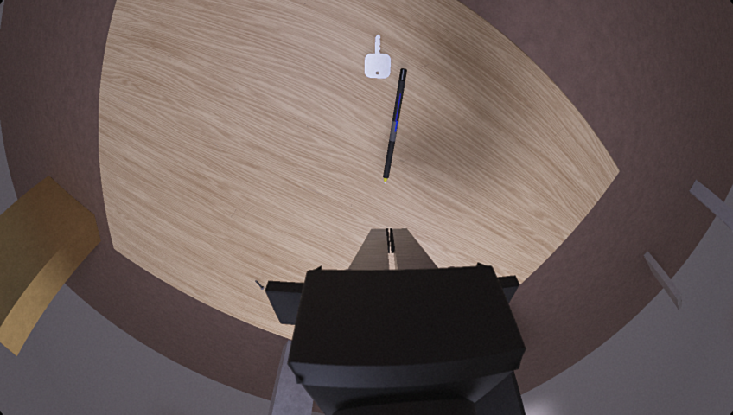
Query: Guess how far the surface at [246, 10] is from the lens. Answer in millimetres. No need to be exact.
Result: 205 millimeters
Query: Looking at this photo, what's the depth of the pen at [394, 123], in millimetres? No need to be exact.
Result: 270 millimeters
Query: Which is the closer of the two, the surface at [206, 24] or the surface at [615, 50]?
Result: The surface at [206, 24]
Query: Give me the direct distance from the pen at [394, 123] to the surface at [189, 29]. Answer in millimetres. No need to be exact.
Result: 277 millimeters
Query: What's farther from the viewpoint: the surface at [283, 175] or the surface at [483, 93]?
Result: The surface at [283, 175]
